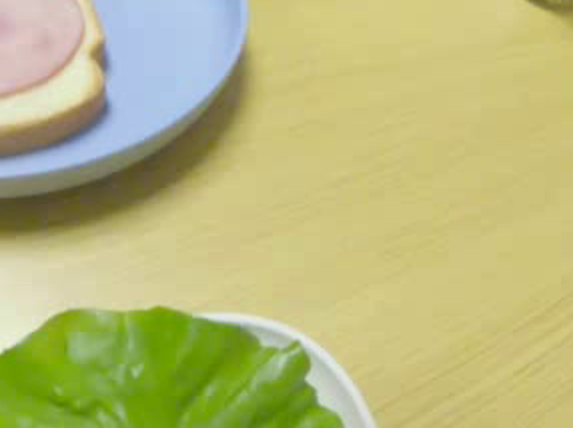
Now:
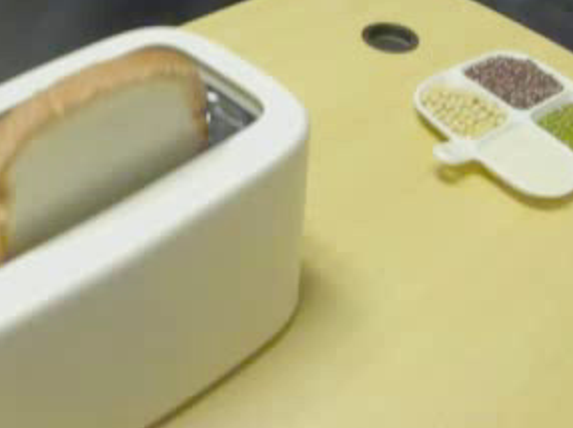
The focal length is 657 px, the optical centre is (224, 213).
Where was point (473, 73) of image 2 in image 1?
out of view
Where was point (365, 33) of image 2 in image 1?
out of view
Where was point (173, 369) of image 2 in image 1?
out of view
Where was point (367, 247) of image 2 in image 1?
out of view
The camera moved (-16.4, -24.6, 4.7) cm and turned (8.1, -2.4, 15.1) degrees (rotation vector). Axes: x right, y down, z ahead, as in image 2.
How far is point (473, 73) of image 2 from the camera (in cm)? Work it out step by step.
Match in image 1: out of view, so can't triangulate
Estimated depth ≈ 54.3 cm
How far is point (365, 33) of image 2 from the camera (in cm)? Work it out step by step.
Match in image 1: out of view, so can't triangulate
Estimated depth ≈ 63.1 cm
